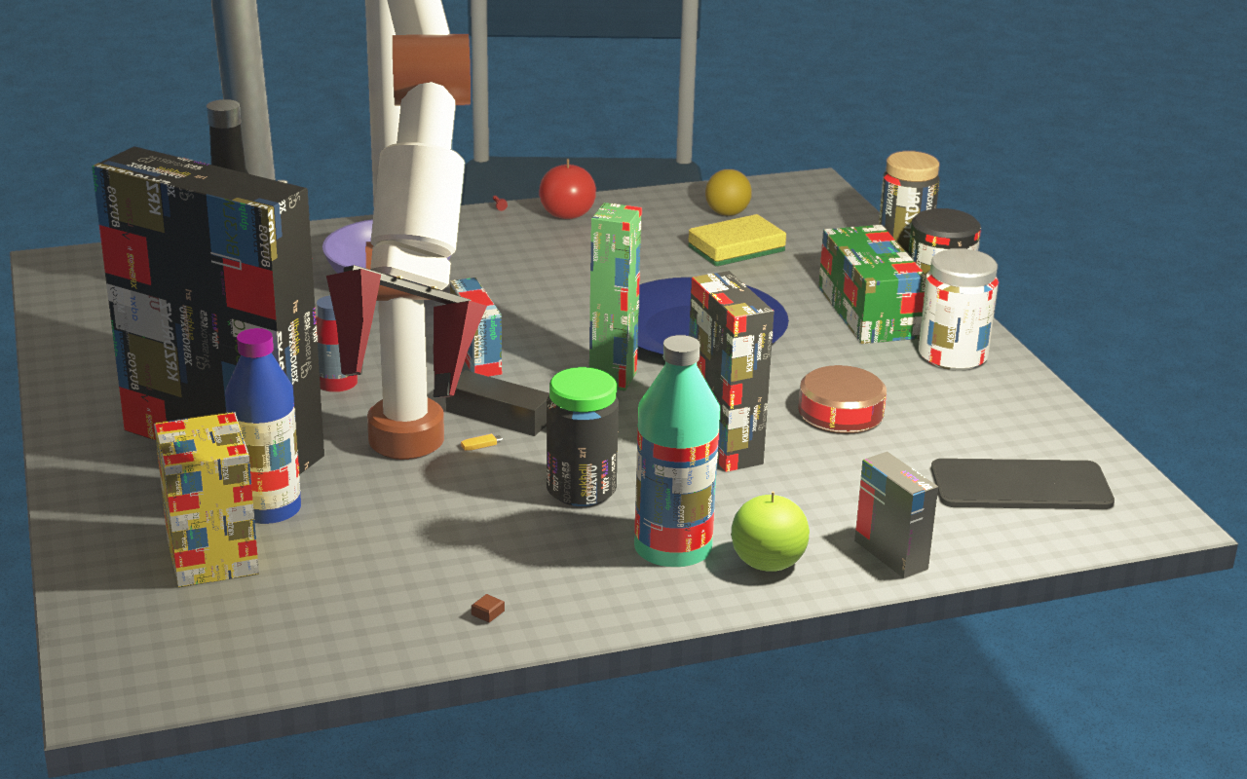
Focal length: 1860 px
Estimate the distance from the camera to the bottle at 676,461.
5.1 ft
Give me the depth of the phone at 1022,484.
5.7 ft
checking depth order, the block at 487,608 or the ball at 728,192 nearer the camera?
The block
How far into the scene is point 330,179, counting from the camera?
15.0 ft
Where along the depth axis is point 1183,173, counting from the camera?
15.5 ft
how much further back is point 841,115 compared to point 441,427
10.8 ft
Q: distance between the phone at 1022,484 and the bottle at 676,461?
1.2 ft
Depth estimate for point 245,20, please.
5.9 ft
